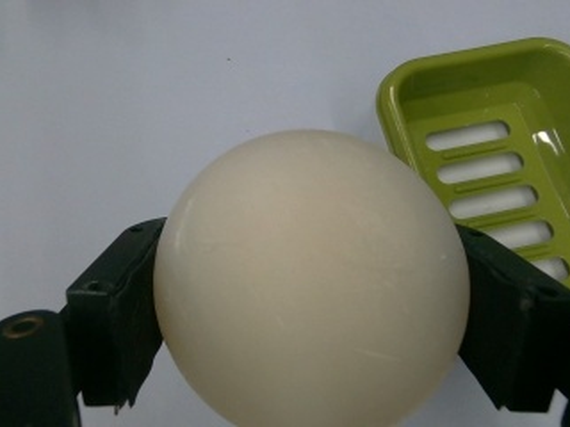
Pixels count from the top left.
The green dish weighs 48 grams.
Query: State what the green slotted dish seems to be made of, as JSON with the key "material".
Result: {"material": "plastic"}
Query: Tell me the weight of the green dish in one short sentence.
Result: The green dish weighs 48 grams.
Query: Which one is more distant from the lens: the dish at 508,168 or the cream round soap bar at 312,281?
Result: The dish.
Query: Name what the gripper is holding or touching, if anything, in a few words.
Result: A smooth, round cream-coloured object
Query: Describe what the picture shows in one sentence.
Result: A black two-fingered gripper holds a smooth, round cream-coloured object above a pale surface, with a slotted green dish at the right.
